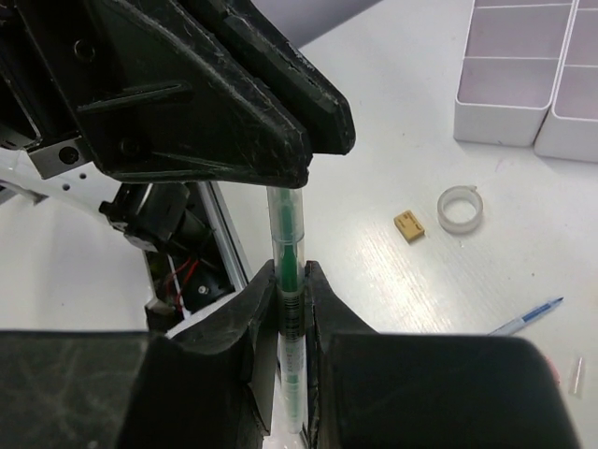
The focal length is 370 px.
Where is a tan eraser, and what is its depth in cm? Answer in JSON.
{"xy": [408, 225], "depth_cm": 42.9}
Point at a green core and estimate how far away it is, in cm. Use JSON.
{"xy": [286, 234], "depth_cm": 10.9}
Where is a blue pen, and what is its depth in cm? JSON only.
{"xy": [528, 316], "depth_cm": 35.9}
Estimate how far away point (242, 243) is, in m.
0.500
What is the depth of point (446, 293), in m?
0.396
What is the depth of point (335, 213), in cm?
47.7
